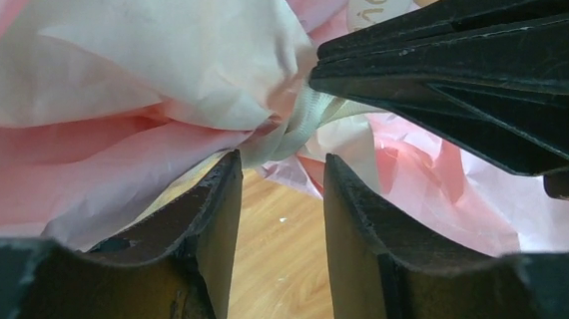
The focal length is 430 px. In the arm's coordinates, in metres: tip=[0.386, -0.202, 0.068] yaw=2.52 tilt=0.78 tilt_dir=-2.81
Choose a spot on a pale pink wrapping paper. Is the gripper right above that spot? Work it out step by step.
Pale pink wrapping paper: pixel (80, 60)
Going straight down, the gripper lands at: (282, 160)
Error right in the picture ≈ -0.061 m
Error up in the picture ≈ 0.041 m
Picture right, in the arm's axes = (cos(yaw), sin(yaw)) = (cos(2.52), sin(2.52)) = (-0.813, 0.582)
Picture up, in the arm's axes = (-sin(yaw), cos(yaw)) = (-0.582, -0.813)
Move = error right × picture right + error up × picture up = -0.061 × (-0.813, 0.582) + 0.041 × (-0.582, -0.813) = (0.026, -0.069) m
New position = tip + move = (0.386, -0.202) + (0.026, -0.069) = (0.412, -0.271) m
Distance to move = √(0.026² + (-0.069)²) = 0.074 m
Lined up (within 0.02 m)? 0.074 ≥ 0.02, so no
